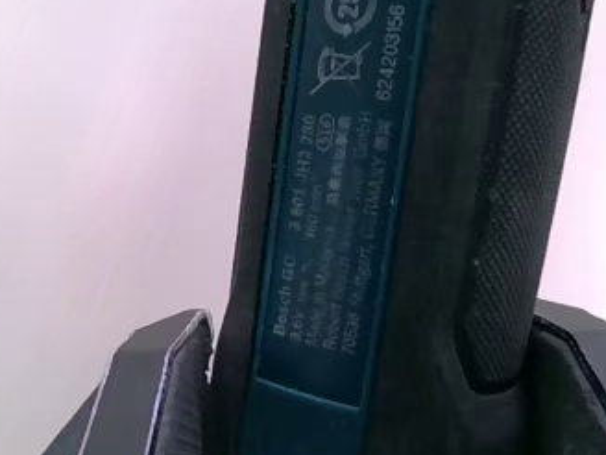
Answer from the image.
Estimate, in the real 3D scene, the distance from the surface at x=512, y=400 to the surface at x=294, y=148. Measure in centimetres.
3.6
Let me know the depth of the surface at x=512, y=400. Measure in centimetres.
7.7
Would the surface at x=377, y=169 be more than 10 cm from the camera in this shot?
no
Tell me the distance from the viewpoint to the surface at x=339, y=211. Measure in centimetres.
7.3
Estimate the camera's range to the surface at x=294, y=148. Measure in centimetres.
7.4
